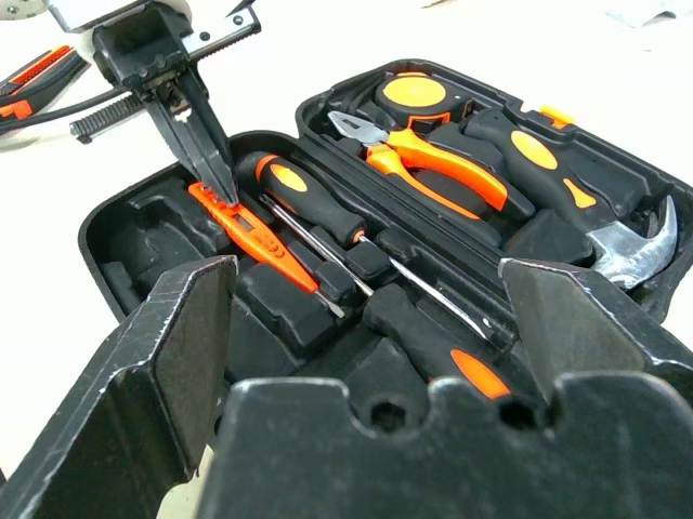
From this vantage point, how far off is the surface at 558,180? -> 24.9 cm
From this vantage point, how far off is the surface at 170,292? -> 7.0 cm
From this vantage point, how far off is the surface at 23,143? -> 31.0 cm
